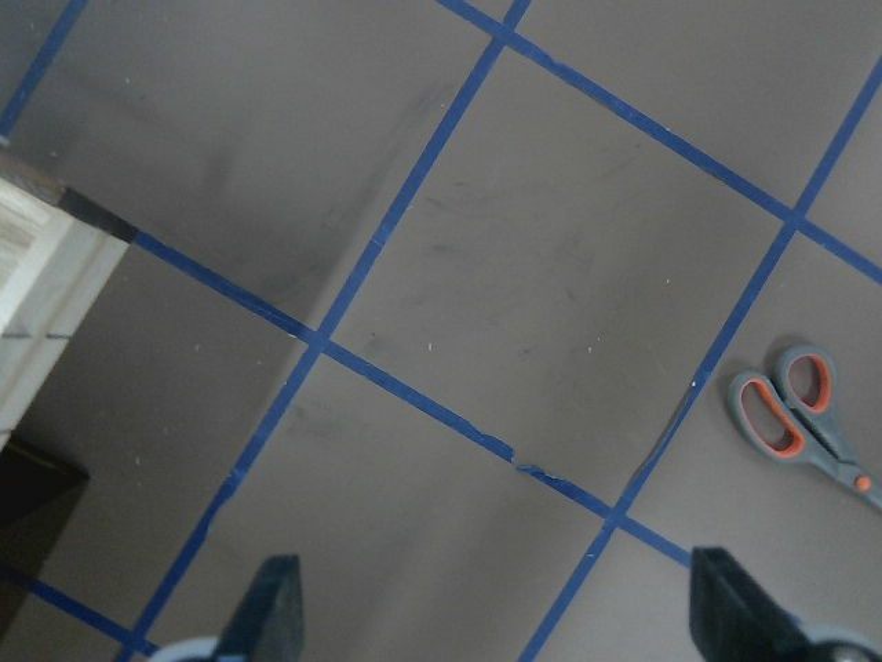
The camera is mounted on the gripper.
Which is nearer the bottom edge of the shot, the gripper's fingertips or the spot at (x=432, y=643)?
The spot at (x=432, y=643).
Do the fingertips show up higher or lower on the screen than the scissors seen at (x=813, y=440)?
Lower.
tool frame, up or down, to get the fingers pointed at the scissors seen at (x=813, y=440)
Down.
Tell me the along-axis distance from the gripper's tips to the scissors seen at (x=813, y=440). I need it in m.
0.276 metres.
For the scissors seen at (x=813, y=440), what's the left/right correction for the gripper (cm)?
Right 23.9 centimetres.
